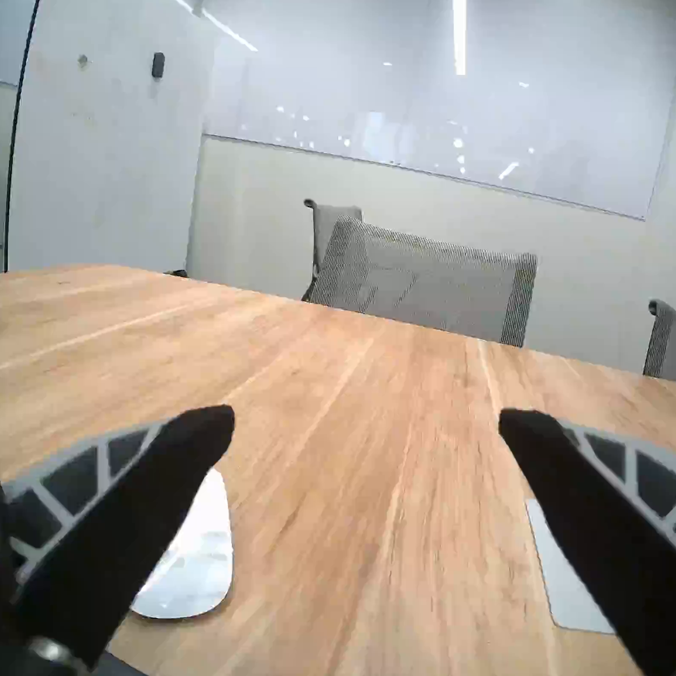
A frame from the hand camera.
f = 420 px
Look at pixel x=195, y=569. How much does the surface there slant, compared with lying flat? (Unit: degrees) 21
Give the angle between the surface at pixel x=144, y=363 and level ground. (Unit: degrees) 0
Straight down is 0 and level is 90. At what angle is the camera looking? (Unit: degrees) 73
